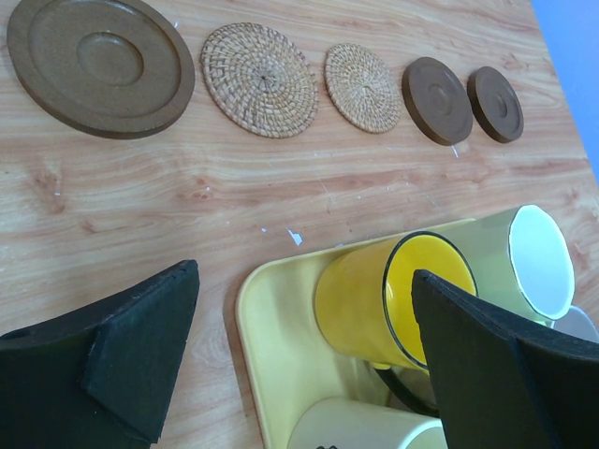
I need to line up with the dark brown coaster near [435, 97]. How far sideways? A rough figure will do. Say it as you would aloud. fifteen centimetres to the right
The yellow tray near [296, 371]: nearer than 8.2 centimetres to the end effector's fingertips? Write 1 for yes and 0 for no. 0
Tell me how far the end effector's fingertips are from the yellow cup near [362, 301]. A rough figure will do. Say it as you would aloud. nine centimetres
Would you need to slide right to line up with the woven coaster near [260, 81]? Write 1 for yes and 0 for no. 0
